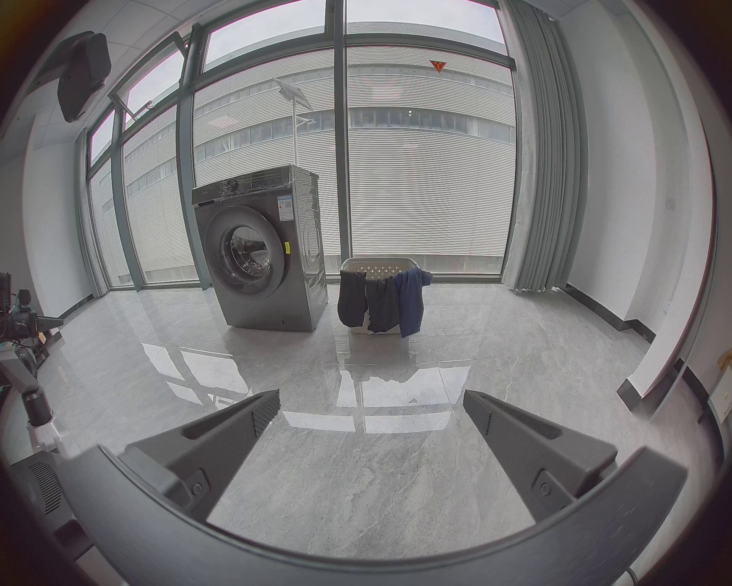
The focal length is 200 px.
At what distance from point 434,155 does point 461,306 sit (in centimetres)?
115.3

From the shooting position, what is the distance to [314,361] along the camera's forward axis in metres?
0.874

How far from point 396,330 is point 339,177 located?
1086mm

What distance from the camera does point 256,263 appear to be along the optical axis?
3.264ft

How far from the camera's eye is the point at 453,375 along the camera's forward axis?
76.8 cm

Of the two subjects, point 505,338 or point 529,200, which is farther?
point 529,200

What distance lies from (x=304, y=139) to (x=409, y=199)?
3.091 ft

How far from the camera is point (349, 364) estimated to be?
0.855 meters

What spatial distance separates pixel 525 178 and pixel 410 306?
53.92 inches

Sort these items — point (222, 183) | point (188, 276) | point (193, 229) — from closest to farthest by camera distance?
point (222, 183)
point (193, 229)
point (188, 276)

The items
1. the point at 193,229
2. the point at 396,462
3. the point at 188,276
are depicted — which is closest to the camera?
the point at 396,462

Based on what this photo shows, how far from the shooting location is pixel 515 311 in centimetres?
118.8

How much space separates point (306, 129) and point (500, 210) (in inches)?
67.48

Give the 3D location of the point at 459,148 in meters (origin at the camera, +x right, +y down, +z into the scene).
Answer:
(0.725, -1.125, 1.258)

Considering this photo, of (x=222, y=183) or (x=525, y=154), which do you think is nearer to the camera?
(x=222, y=183)

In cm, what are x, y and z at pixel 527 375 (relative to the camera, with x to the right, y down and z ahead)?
(72.5, 37.1, 70.4)

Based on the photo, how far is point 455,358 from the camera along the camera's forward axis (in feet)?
2.809

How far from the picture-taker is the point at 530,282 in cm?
138.2

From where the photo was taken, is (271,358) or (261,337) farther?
(261,337)

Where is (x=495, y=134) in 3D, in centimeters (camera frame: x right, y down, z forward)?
(104.9, -129.0, 117.2)

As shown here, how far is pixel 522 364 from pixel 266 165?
213.8 centimetres

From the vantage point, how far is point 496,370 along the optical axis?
75.9 centimetres

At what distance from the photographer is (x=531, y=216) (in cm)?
117.3
